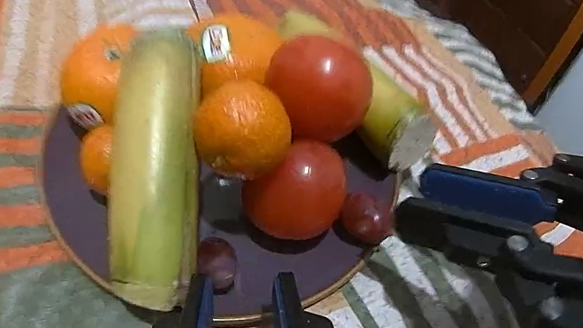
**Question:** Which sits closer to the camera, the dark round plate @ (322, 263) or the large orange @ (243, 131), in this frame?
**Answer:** Closer: the large orange

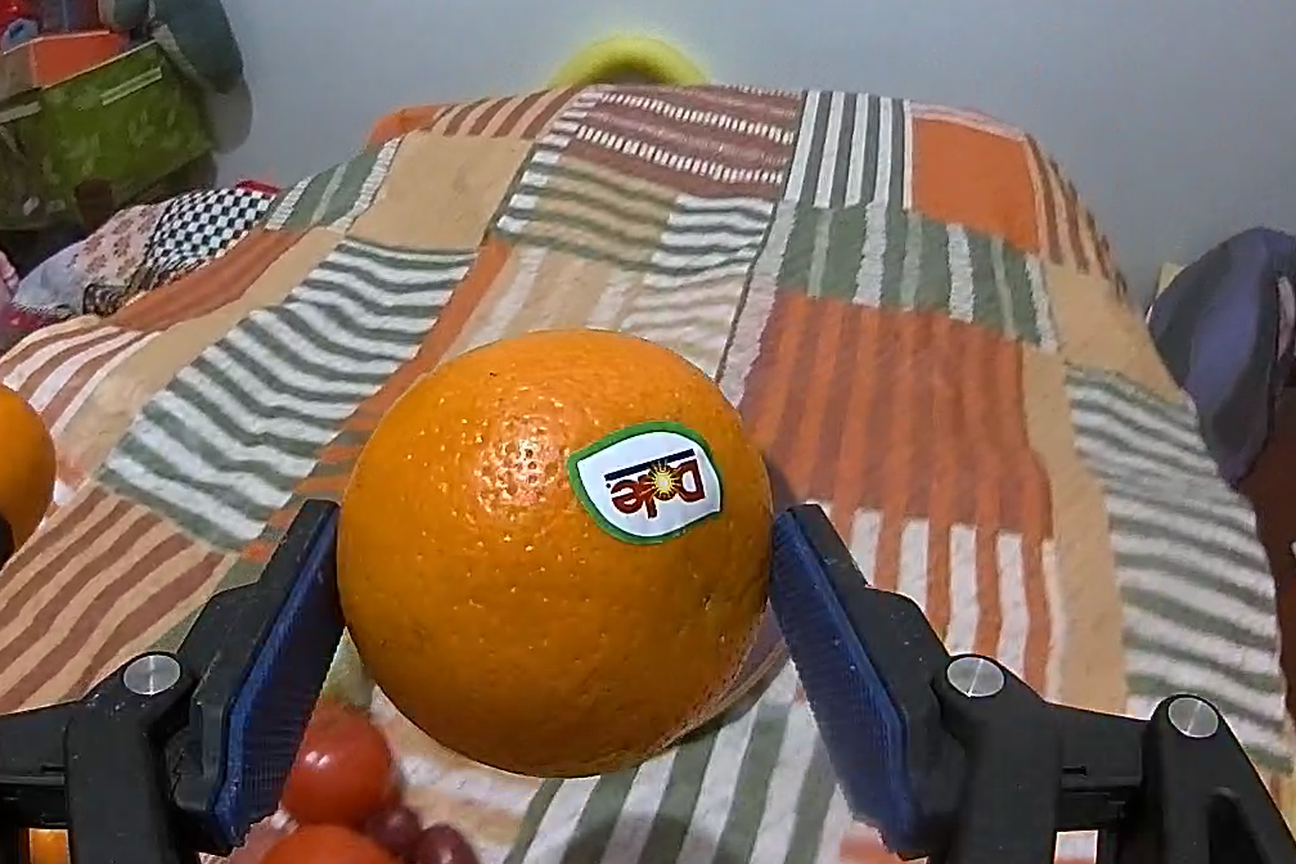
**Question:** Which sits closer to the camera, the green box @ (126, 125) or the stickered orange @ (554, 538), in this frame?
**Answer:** Closer: the stickered orange

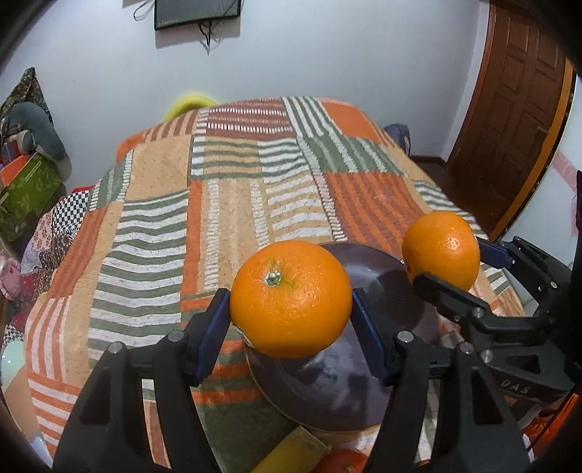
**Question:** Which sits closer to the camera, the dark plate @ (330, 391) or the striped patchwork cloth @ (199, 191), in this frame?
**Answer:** Closer: the dark plate

